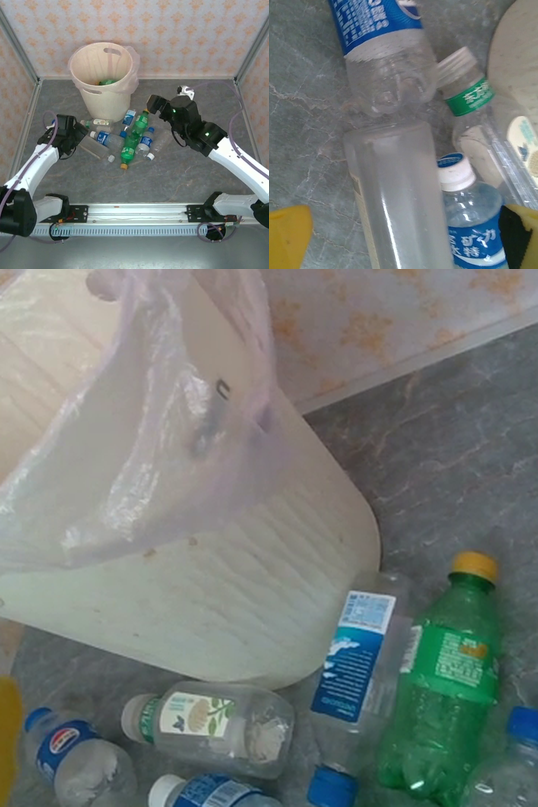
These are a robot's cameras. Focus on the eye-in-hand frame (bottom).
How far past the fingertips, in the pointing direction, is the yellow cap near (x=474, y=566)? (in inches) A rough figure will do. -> 10 in.
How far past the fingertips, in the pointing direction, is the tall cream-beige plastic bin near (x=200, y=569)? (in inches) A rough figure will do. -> 8 in.
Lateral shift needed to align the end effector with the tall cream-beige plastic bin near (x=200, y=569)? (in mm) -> 63 mm left.
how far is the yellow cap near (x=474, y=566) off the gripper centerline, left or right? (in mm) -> 112 mm right.
